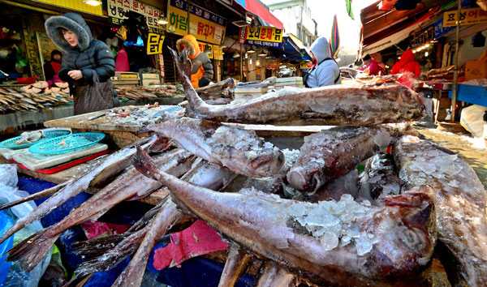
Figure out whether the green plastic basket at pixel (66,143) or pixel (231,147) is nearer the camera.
pixel (231,147)

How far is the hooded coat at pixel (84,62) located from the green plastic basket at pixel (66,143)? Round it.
roughly 99 centimetres

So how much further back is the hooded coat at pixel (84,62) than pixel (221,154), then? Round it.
roughly 131 centimetres

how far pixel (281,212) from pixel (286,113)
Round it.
roughly 30 centimetres

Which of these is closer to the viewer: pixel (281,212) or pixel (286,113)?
pixel (281,212)

